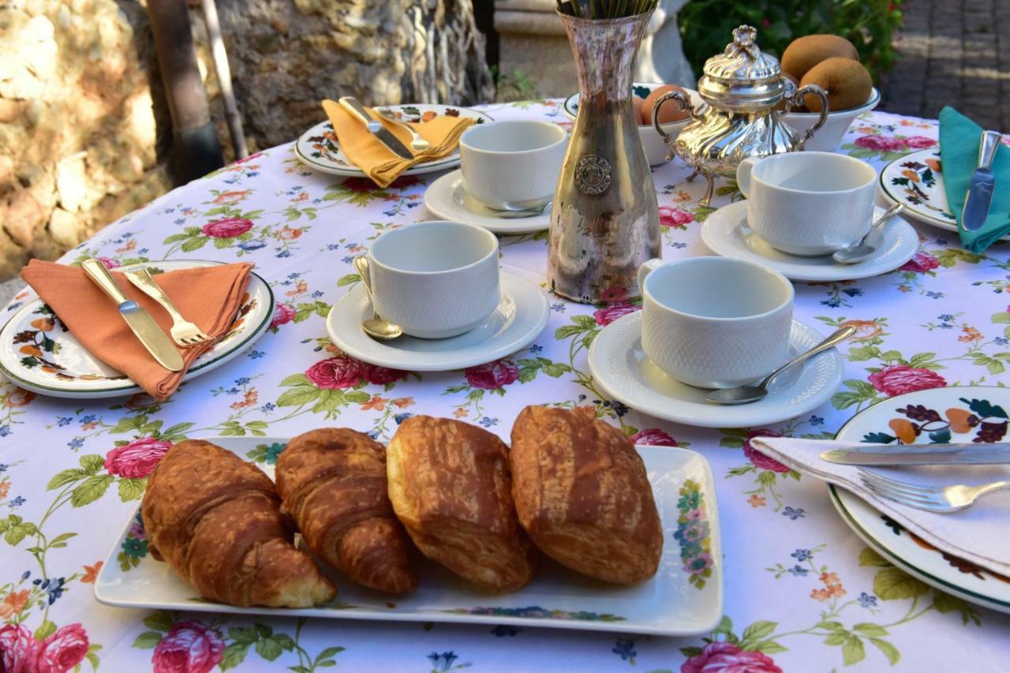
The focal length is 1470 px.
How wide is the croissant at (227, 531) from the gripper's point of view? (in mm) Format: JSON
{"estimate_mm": 75}
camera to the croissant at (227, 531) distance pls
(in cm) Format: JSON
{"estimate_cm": 83.7}
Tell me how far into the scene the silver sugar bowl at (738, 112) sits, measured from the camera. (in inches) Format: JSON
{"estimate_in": 50.6}
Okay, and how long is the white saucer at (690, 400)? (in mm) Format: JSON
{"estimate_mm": 170}
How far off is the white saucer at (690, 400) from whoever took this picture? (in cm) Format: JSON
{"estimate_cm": 99.5}
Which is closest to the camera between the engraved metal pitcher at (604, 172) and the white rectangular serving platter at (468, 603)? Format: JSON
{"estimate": "white rectangular serving platter"}
